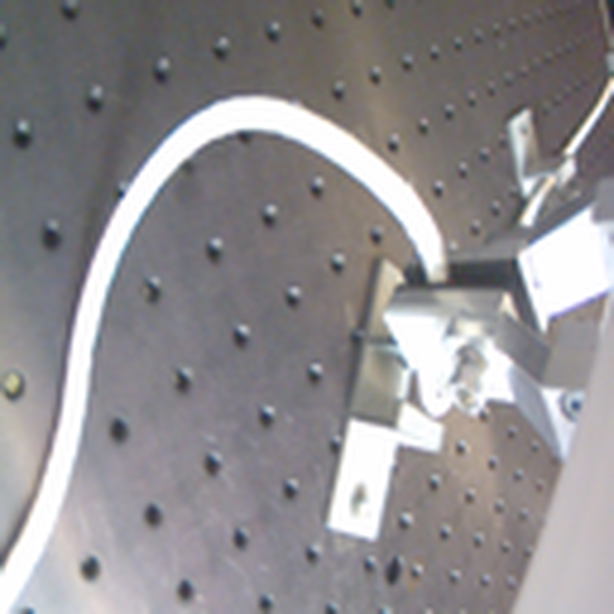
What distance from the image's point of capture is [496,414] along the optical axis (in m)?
0.281

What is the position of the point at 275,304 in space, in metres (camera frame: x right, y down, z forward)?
(-0.010, -0.002, 0.188)

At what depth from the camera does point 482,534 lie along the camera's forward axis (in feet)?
0.897

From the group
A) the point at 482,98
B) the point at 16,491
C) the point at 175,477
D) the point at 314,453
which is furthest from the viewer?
the point at 482,98

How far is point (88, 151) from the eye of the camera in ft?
0.480

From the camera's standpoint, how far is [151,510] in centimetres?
16.2

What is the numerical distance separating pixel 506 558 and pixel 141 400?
24.4cm

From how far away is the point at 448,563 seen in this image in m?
0.253

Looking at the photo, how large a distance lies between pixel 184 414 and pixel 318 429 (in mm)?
58

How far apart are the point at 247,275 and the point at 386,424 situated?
6.8 cm

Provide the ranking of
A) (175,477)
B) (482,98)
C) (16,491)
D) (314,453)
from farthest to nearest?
(482,98) → (314,453) → (175,477) → (16,491)

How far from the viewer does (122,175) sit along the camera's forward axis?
0.153 m

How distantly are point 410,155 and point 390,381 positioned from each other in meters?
0.081

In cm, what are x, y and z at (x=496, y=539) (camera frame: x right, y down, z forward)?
(11.7, 10.4, 28.4)

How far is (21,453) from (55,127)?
0.243 feet

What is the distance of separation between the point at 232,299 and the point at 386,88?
10.9 cm

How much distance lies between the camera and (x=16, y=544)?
0.421 ft

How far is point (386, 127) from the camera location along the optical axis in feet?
0.740

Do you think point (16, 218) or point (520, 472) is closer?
point (16, 218)

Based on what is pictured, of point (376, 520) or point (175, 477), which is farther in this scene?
point (376, 520)

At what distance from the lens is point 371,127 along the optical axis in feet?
0.721

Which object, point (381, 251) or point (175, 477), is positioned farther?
point (381, 251)

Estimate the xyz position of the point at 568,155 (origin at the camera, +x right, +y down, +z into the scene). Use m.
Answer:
(0.172, -0.076, 0.298)
